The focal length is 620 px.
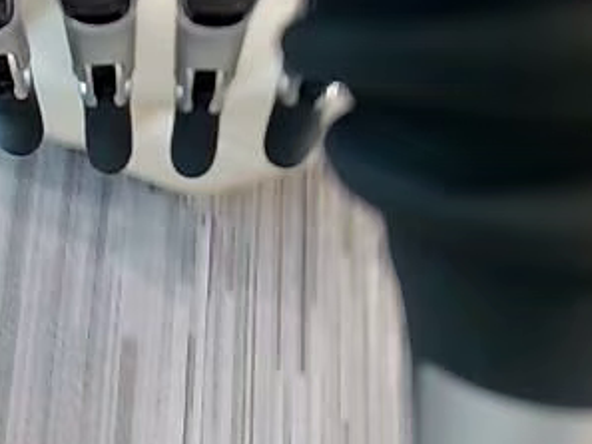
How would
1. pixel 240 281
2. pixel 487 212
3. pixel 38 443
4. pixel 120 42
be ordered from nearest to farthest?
pixel 487 212, pixel 120 42, pixel 38 443, pixel 240 281

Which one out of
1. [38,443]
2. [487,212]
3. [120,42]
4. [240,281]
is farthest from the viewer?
[240,281]

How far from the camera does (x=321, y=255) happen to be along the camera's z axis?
115.7 cm

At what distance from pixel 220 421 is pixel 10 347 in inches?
14.03

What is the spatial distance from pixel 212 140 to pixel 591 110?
13.8 centimetres

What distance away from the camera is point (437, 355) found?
0.223ft

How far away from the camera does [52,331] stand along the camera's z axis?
0.692 metres

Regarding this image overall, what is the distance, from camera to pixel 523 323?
2.39 inches

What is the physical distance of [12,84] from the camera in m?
0.148

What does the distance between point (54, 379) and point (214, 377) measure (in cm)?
26.7

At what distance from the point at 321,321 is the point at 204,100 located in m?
0.997

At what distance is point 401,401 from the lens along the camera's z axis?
4.419 feet

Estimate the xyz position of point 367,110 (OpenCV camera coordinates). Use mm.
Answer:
(7, -11, 66)

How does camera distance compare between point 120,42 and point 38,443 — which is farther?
point 38,443

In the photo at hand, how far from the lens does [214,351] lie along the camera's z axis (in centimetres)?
90.1

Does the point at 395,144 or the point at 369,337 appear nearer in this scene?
the point at 395,144

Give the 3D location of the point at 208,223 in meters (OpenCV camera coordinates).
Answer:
(-0.131, 0.003, 0.922)

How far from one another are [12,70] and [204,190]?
2.532 ft

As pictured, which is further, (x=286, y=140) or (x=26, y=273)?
(x=26, y=273)

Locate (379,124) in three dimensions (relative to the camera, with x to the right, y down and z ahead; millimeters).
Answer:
(8, -10, 66)

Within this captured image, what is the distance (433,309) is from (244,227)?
92.5 centimetres

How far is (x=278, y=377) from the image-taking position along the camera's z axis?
102.1cm

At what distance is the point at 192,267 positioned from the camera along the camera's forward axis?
0.886m
